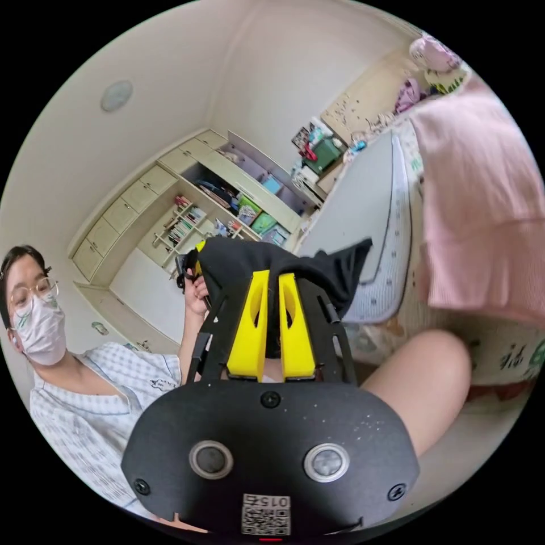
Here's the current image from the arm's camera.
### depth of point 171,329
The camera is 3.32 m from point 171,329.

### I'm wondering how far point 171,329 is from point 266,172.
4.85 m or so.

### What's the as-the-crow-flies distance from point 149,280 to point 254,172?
Roughly 3.97 m.

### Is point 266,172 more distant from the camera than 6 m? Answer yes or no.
No

